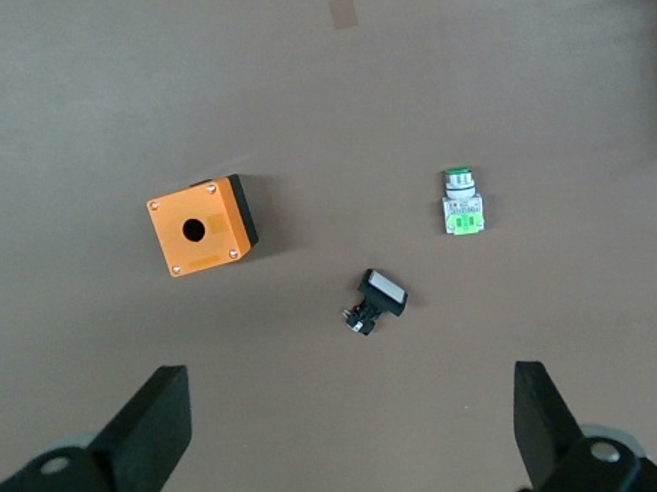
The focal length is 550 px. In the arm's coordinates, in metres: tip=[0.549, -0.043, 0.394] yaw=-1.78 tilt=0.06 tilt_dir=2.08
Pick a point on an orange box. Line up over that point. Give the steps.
Orange box: at (204, 222)
Where the gripper would land: (398, 179)
Offset right in the image ≈ -0.178 m
Offset up in the image ≈ -0.029 m
Image right, in the arm's axes = (cos(yaw), sin(yaw)) = (cos(-1.78), sin(-1.78)) = (-0.208, -0.978)
Image up, in the arm's axes = (-sin(yaw), cos(yaw)) = (0.978, -0.208)
Move = offset right × image right + offset up × image up = -0.178 × (-0.208, -0.978) + (-0.029) × (0.978, -0.208) = (0.009, 0.180) m
Goal = tip + move = (0.549, -0.043) + (0.009, 0.180) = (0.558, 0.137) m
Distance to move = √(0.009² + 0.180²) = 0.180 m
Lined up before moving (within 0.02 m)? 0.180 ≥ 0.02, so no
